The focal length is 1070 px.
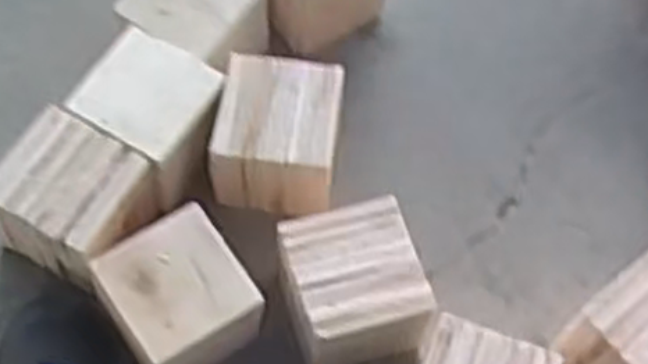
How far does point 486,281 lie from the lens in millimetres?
888

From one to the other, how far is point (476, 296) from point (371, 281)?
0.133 m

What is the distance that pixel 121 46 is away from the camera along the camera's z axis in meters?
0.862

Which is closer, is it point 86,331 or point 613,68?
point 86,331

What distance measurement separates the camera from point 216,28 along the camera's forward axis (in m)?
0.881

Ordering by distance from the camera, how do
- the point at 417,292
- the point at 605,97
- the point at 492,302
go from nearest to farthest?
the point at 417,292 < the point at 492,302 < the point at 605,97

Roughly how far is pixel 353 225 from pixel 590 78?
310 mm

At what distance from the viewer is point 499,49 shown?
38.54 inches

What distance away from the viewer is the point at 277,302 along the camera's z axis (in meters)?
0.843

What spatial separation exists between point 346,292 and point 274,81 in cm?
18.9

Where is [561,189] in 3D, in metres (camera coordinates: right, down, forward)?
(0.205, 0.007, 0.935)

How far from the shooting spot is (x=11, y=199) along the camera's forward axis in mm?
803

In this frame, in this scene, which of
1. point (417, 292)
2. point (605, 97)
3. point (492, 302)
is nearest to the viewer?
point (417, 292)

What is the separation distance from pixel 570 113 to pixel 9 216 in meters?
0.492

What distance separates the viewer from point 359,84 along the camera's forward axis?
3.158ft

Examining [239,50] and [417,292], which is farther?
[239,50]

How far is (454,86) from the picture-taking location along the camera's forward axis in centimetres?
95.8

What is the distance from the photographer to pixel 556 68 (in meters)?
0.982

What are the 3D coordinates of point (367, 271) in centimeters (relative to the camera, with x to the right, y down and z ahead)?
(3.2, 6.6, 78.6)

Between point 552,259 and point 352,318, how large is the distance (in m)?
0.222

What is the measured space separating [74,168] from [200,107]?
0.360 ft

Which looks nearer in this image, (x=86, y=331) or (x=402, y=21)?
(x=86, y=331)

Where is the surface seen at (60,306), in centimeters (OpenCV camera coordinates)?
(-20.8, 9.8, 83.9)
